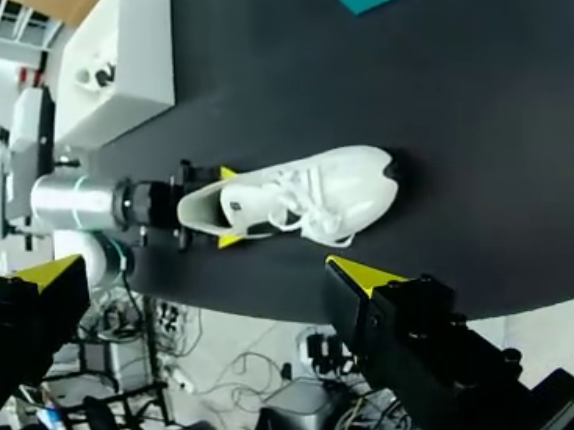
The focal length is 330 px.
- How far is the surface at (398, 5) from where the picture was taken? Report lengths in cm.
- 35.8 cm
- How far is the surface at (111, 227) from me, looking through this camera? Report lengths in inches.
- 19.1 in
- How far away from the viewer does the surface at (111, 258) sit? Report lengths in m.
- 0.534 m
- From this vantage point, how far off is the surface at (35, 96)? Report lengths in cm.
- 133.5 cm
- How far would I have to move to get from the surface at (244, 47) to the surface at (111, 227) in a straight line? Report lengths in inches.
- 14.9 in
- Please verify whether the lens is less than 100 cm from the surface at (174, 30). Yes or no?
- yes
